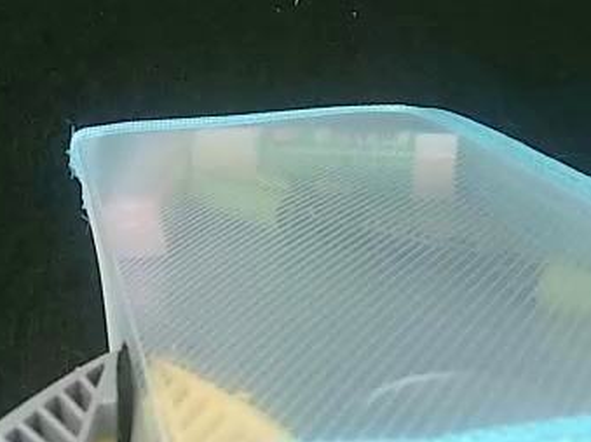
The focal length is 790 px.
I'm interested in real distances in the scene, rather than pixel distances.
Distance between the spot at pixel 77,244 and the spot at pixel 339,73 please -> The spot at pixel 77,244 and the spot at pixel 339,73 sit about 11.4 cm from each other.
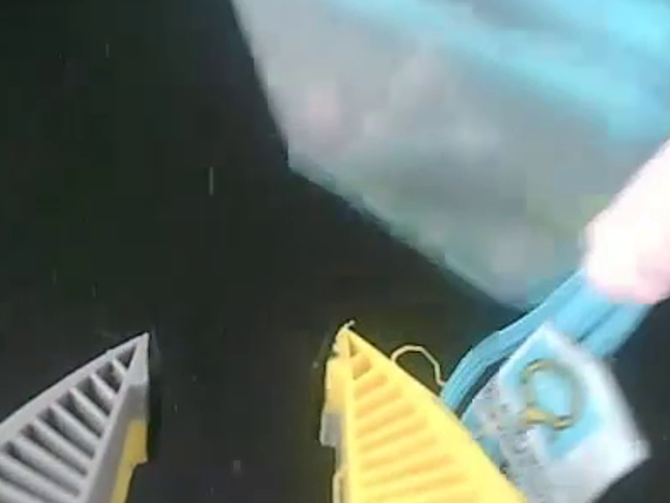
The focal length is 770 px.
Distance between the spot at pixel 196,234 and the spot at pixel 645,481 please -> The spot at pixel 196,234 and the spot at pixel 645,481 sit about 21.1 cm from each other.
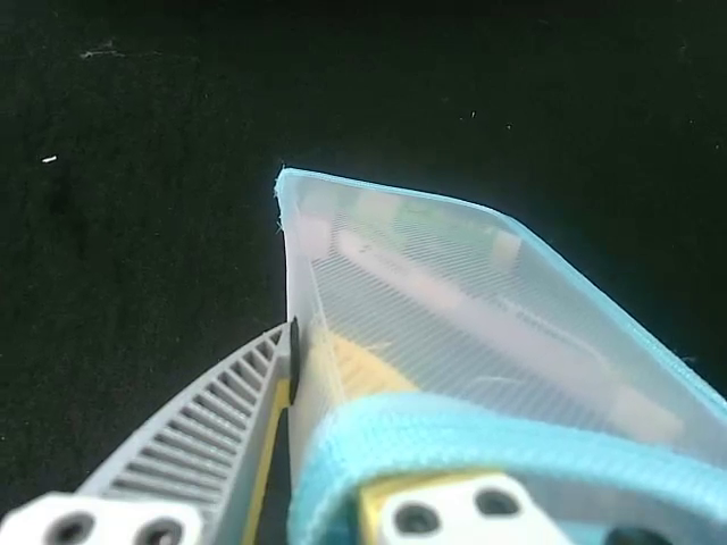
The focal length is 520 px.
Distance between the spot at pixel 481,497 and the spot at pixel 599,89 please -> The spot at pixel 481,497 and the spot at pixel 599,89 sit about 36.2 cm from each other.
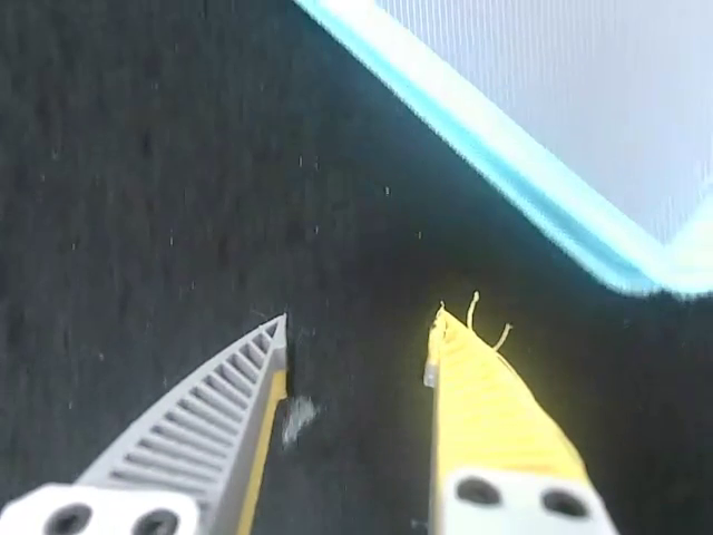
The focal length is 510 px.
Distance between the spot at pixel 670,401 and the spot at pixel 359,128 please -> The spot at pixel 670,401 and the spot at pixel 359,128 sit about 14.6 cm from each other.
